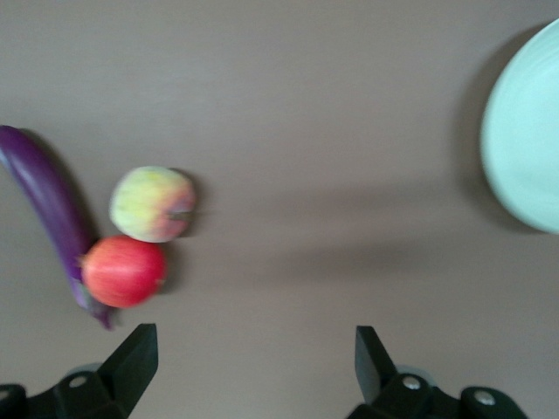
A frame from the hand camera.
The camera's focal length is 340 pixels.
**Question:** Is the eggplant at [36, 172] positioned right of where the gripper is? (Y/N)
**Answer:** N

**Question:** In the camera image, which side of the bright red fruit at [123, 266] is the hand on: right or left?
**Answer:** right

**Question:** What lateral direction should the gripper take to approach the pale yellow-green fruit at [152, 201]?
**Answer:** left

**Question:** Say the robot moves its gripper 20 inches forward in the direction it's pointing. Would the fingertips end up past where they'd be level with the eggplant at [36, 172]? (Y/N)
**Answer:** Y

